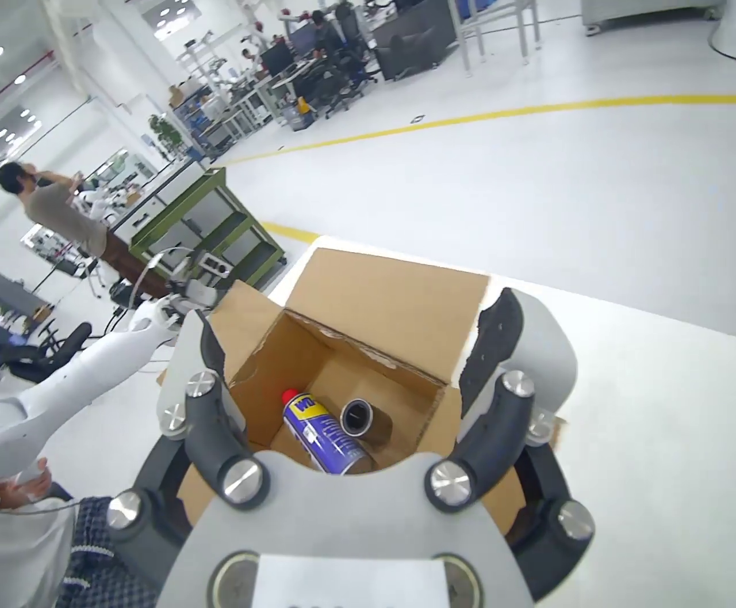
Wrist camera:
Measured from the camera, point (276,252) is 76.8 inches away.
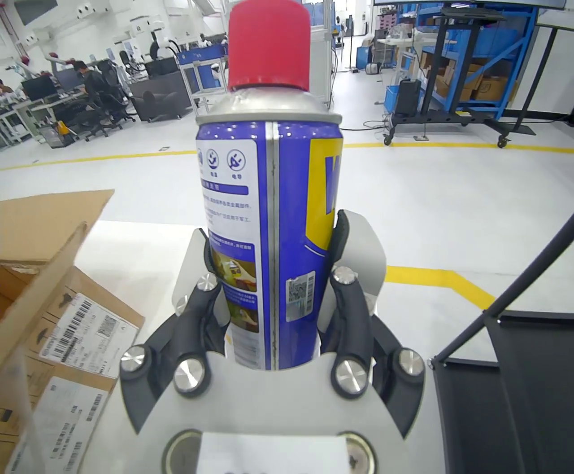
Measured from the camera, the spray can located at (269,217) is 3.2 inches away.
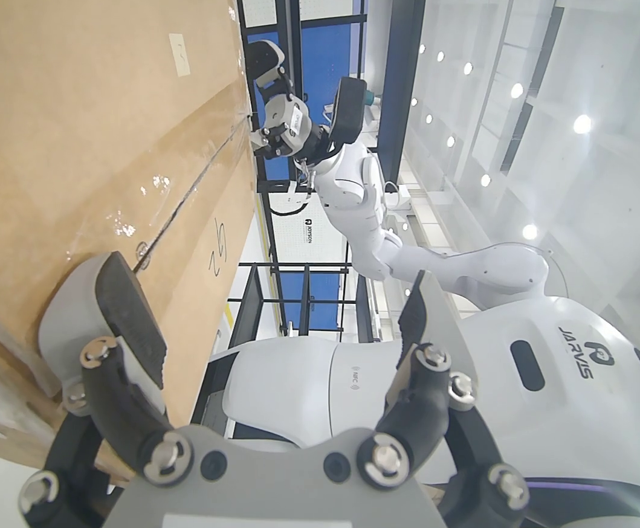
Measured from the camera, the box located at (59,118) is 2.8 inches away.
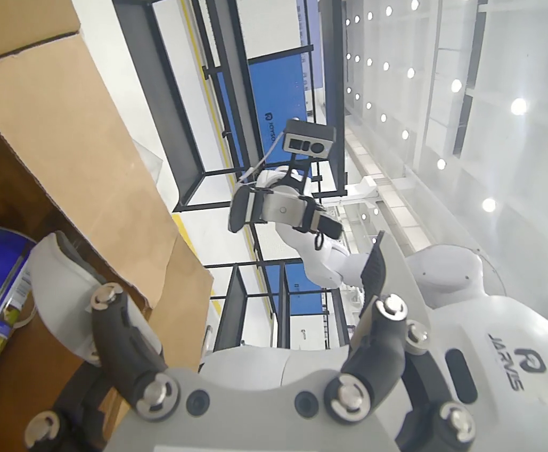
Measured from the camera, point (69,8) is 6.3 inches away.
